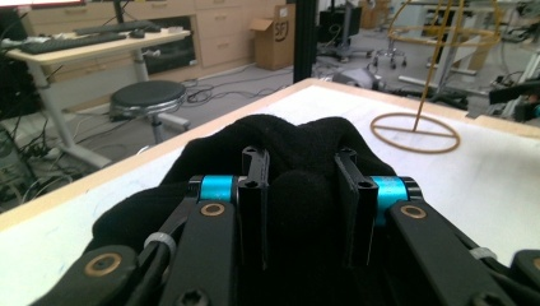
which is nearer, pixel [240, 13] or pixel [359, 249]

pixel [359, 249]

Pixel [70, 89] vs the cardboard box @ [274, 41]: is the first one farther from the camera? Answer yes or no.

no

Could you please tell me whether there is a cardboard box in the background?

Yes, there is a brown cardboard box on the floor in the background.

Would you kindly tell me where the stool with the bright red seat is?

The stool's seat is actually black rather than red, and it stands on the floor beyond the table, to the left.

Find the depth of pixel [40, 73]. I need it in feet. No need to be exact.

4

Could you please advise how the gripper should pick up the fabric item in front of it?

Gently pinch a fold and lift.

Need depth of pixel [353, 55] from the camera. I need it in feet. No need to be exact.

12

